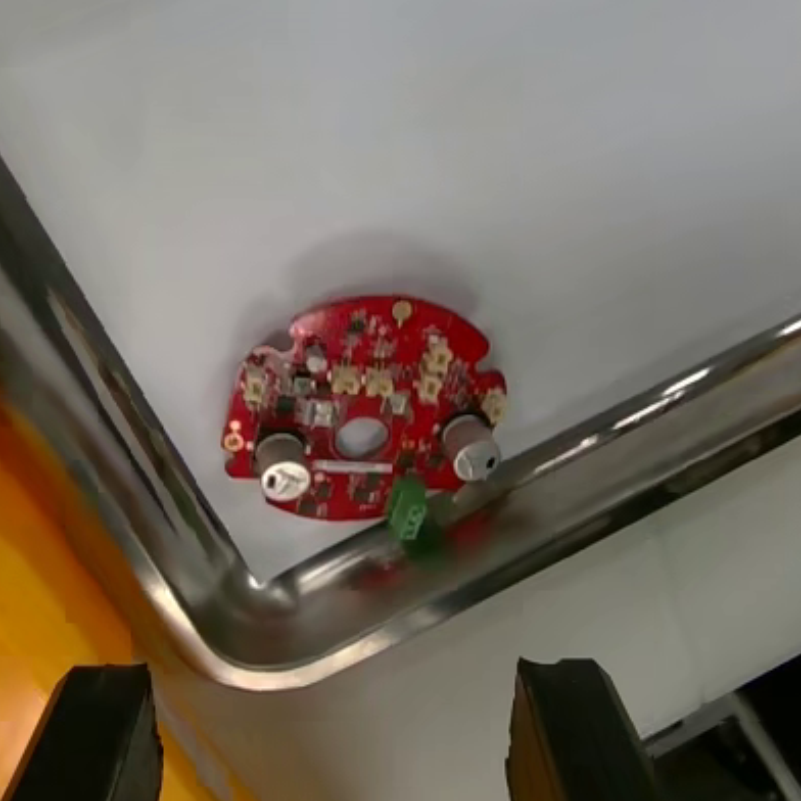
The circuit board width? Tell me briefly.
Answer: roughly 9.0 cm
